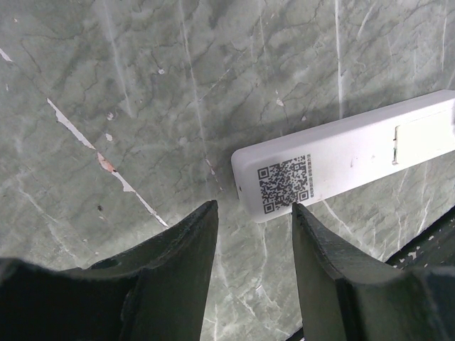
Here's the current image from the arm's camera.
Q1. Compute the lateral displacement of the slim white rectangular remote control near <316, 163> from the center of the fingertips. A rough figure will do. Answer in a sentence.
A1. The left/right displacement of the slim white rectangular remote control relative to the tool tip is 3 centimeters right.

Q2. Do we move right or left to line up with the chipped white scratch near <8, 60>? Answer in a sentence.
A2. To line up with the chipped white scratch near <8, 60>, the gripper must shift left.

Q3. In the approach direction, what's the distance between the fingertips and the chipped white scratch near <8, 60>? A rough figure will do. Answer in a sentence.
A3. Counting only the direction the gripper points, the chipped white scratch near <8, 60> is ahead of the jaw tips by 2 centimeters.

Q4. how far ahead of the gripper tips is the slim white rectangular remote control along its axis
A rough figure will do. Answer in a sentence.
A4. The axial distance from the jaws to the slim white rectangular remote control is 2 centimeters.

